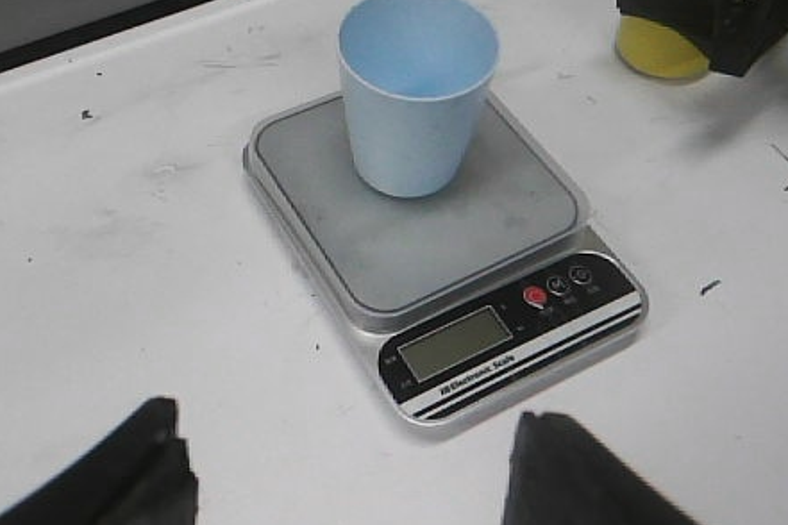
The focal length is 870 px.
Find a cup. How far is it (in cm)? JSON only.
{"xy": [419, 47], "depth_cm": 43.5}
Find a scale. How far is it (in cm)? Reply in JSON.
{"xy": [477, 291], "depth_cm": 43.8}
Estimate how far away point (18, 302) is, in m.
0.454
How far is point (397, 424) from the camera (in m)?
0.419
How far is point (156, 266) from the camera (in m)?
0.470
